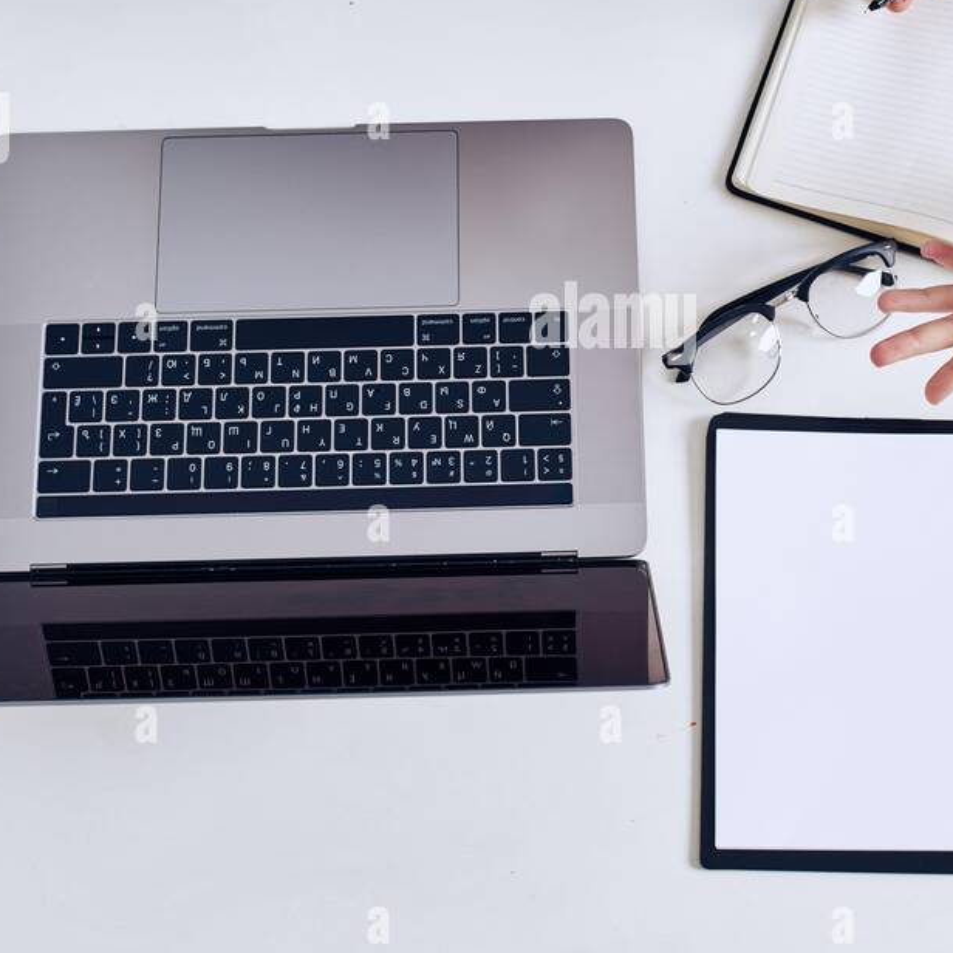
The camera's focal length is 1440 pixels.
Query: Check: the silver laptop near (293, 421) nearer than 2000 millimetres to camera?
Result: yes
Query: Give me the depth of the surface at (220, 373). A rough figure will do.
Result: The camera is 72 centimetres from the surface at (220, 373).
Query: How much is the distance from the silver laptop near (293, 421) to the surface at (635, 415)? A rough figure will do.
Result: Best guess: 17 centimetres.
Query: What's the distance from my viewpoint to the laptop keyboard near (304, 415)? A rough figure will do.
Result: The laptop keyboard near (304, 415) sits about 71 centimetres away.
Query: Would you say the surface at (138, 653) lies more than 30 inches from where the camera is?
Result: no
